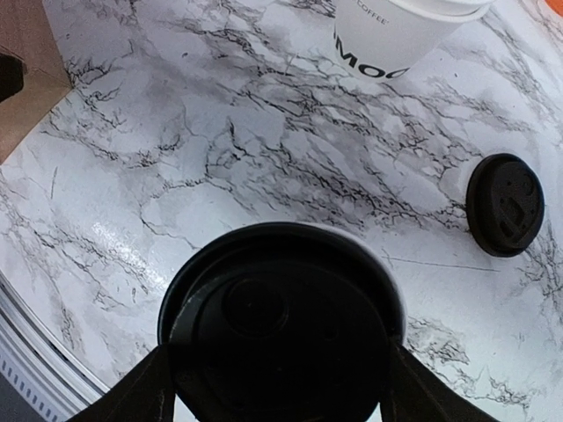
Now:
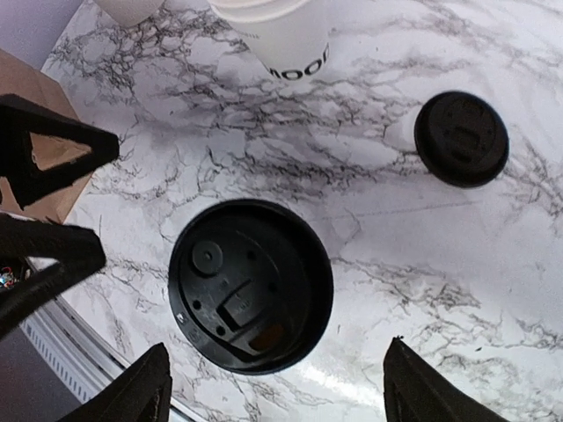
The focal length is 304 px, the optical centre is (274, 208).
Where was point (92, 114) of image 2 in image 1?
[69, 24]
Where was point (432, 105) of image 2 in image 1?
[497, 166]
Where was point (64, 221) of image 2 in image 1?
[4, 161]
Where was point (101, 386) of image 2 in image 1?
[39, 375]
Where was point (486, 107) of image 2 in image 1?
[536, 186]
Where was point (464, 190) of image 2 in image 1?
[491, 257]
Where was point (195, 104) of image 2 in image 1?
[222, 54]
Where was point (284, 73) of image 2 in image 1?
[364, 66]
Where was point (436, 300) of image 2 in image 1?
[437, 353]
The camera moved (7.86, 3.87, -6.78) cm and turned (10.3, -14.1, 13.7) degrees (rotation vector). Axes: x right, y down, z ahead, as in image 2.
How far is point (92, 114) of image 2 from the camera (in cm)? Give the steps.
Match in image 1: (69, 24)
Lens distortion: too large to triangulate
Estimated depth: about 36.7 cm
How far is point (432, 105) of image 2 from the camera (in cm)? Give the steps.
Match in image 1: (497, 166)
Lens distortion: too large to triangulate
Estimated depth: about 22.6 cm
